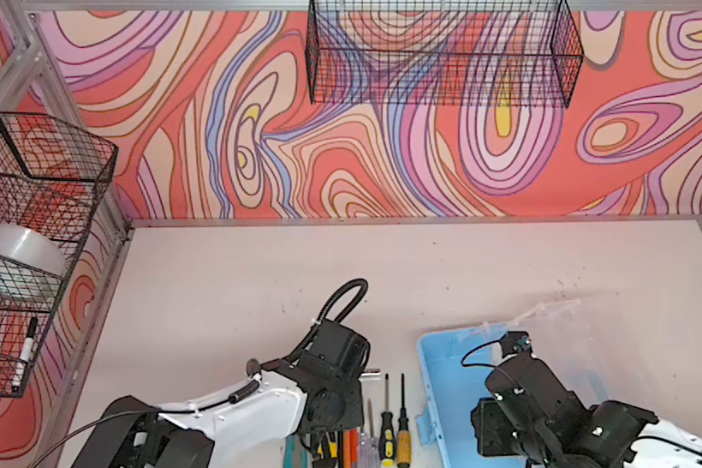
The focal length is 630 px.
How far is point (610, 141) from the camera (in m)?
1.151
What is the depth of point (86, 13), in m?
0.953
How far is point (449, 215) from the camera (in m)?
1.276
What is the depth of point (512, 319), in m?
0.972
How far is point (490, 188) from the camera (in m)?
1.232
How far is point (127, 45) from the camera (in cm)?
99.7
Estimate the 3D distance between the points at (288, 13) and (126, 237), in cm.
56.0
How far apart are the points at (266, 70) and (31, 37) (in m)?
0.349
